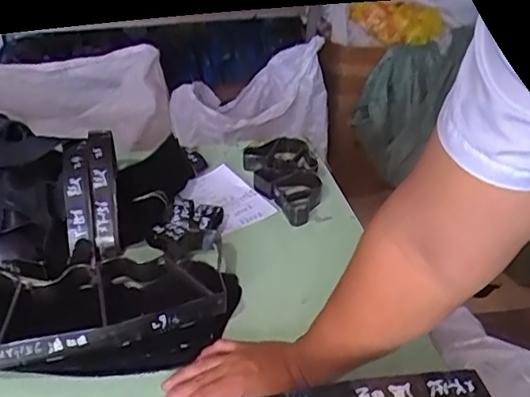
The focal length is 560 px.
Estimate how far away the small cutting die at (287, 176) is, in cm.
92.0
